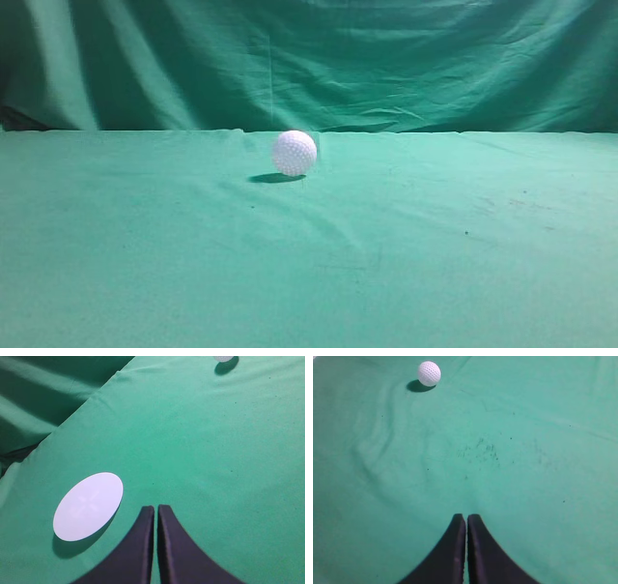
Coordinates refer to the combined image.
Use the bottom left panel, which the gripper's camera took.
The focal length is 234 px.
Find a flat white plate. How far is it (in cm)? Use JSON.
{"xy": [88, 506], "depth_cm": 34.7}
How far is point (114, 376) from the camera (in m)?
0.68
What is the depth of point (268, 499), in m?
0.21
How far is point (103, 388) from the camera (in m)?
0.66
